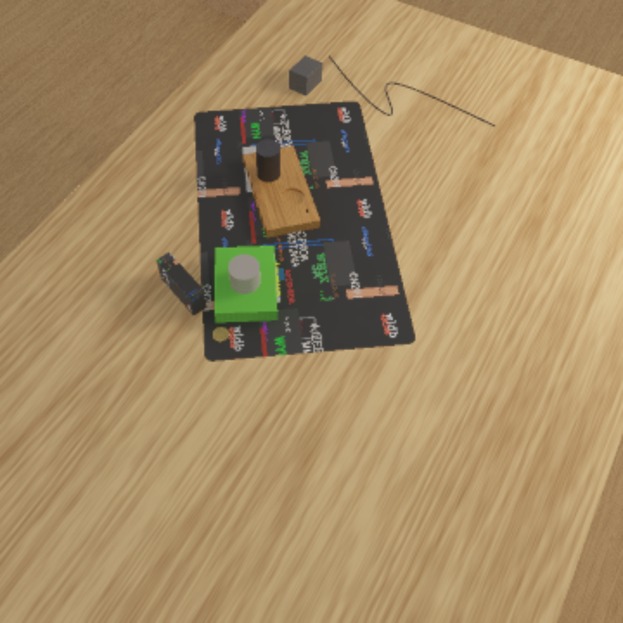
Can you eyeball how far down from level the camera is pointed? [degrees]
57°
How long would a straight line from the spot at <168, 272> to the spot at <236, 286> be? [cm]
10.2 centimetres
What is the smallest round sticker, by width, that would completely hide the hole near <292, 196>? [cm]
3.9 centimetres
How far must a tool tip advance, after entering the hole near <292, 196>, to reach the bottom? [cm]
0.6 centimetres
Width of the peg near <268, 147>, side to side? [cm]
4.0 centimetres
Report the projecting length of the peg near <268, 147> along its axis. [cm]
5.9 centimetres
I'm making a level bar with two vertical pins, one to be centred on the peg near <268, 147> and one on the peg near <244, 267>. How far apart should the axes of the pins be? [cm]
22.9 centimetres
